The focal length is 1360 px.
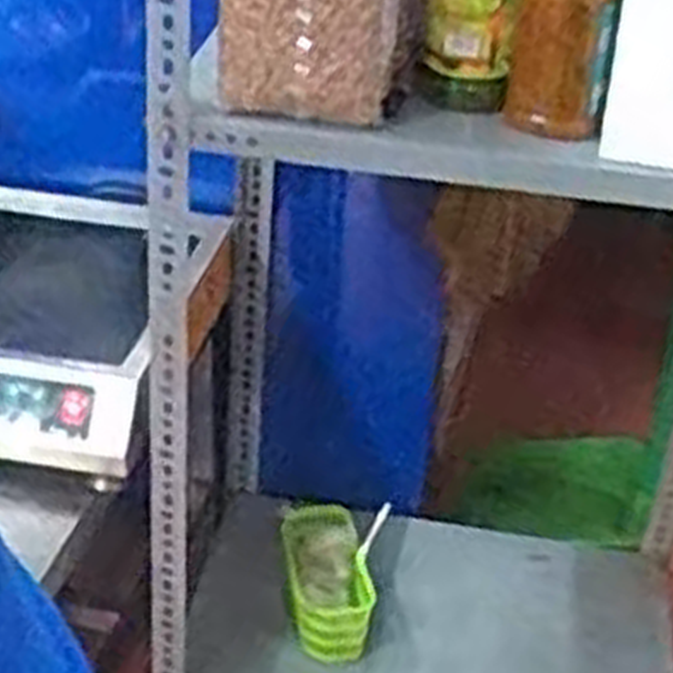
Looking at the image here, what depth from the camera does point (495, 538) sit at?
1.787m

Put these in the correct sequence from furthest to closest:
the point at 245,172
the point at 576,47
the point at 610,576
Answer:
the point at 610,576, the point at 245,172, the point at 576,47

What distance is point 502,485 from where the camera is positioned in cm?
219.6

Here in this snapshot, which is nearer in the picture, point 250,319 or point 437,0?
point 437,0

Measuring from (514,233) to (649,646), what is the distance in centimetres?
56.0

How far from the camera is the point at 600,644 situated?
1718mm

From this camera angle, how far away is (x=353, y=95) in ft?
3.676

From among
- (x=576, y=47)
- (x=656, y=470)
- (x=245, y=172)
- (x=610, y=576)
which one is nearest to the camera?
(x=576, y=47)

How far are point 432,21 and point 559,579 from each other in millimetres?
847

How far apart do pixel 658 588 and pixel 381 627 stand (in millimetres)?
400

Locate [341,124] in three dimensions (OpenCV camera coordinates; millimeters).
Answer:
(4, -174, 1124)

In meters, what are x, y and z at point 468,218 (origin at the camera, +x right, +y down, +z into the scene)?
(0.157, -0.140, 1.625)

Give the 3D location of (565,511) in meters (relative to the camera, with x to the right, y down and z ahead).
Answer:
(0.364, 0.278, 2.148)

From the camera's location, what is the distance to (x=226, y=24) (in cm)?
114.1

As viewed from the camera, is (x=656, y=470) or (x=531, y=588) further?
(x=656, y=470)

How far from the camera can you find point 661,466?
2.027m

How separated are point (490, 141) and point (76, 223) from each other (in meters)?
0.689

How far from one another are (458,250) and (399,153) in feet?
1.835

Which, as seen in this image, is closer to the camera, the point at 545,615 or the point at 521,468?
the point at 545,615

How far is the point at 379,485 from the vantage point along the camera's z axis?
86.51 inches

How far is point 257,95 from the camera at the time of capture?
1149 millimetres

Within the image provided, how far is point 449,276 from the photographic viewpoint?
174.5 cm

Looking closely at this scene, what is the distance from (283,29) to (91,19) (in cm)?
81.7
